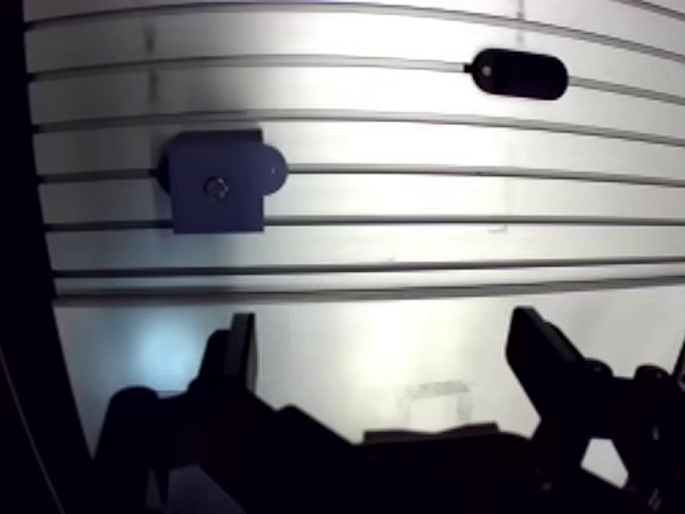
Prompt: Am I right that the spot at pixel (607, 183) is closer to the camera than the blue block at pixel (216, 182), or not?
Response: Nope.

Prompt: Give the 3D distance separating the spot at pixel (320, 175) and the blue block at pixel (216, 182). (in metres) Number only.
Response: 0.116

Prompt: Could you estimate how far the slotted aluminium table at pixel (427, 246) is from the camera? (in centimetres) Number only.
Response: 52.6

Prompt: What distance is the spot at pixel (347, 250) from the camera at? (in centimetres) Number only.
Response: 51.5

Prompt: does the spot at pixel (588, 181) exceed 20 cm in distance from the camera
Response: Yep.

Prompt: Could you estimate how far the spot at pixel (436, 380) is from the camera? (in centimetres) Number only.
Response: 57.8

